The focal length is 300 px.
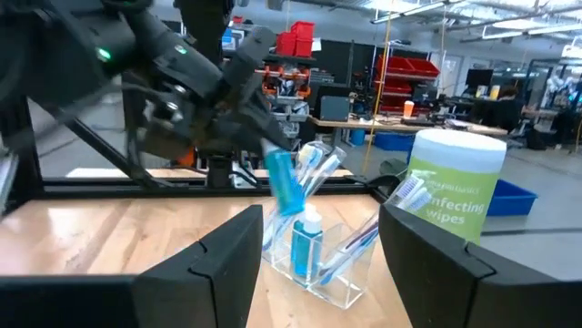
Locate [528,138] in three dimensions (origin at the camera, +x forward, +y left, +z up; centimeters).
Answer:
(517.3, -420.9, 47.2)

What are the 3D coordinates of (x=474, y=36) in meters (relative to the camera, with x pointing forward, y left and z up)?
(5.175, -3.237, 2.286)

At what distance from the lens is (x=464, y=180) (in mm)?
343

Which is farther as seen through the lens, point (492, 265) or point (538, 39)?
point (538, 39)

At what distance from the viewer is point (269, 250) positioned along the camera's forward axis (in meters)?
0.462

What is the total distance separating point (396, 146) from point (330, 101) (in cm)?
191.4

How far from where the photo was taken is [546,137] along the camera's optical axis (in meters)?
5.102

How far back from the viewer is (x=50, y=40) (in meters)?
0.187

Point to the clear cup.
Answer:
[317, 251]

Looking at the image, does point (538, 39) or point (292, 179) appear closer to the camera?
point (292, 179)

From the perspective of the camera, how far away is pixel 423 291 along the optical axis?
76mm

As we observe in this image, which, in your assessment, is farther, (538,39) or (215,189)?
(538,39)

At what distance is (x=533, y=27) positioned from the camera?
16.301 ft

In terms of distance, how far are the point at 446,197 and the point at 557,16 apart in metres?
6.658

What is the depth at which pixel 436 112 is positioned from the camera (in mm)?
2955

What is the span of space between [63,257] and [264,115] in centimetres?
36.6

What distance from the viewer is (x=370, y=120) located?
2413mm

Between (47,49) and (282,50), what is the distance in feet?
7.196
